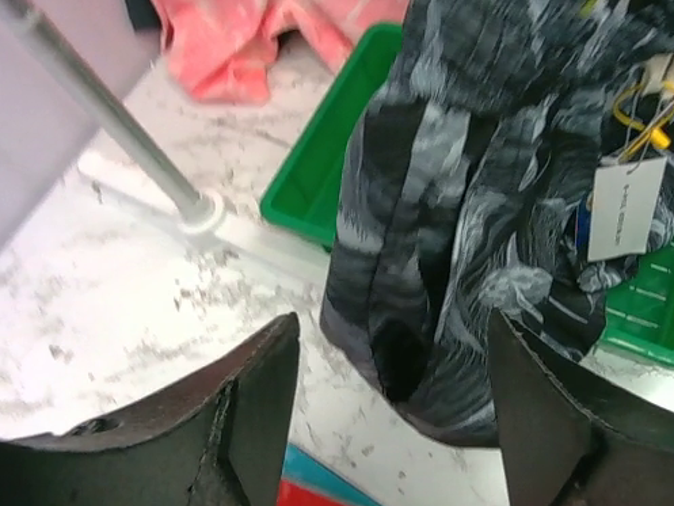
Operator: Should the gripper translate right or left in the image frame to increase separation from the paper tag at pixel (627, 189)? Answer in JSON.
Robot: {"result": "left"}
Operator: Gripper fingertips to the green plastic tray at pixel (659, 312), straight line: at most 900mm? Answer in JSON.
Robot: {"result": true}
Operator: Toward the green plastic tray at pixel (659, 312), does the paper tag at pixel (627, 189) need to move up or down in the image? Answer in JSON.
Robot: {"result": "down"}
